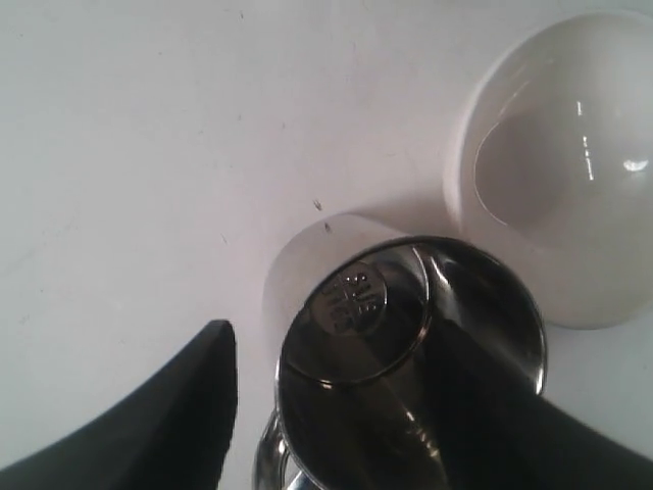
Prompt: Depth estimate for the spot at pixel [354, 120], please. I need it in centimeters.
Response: about 21.1cm

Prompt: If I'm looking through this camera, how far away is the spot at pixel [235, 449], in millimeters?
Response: about 211mm

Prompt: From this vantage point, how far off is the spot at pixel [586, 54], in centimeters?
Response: about 21.4cm

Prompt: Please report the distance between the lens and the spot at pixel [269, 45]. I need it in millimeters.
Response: about 202mm

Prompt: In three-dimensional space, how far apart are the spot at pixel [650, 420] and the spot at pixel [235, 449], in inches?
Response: about 8.0in

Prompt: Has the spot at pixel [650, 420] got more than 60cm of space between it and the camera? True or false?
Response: false

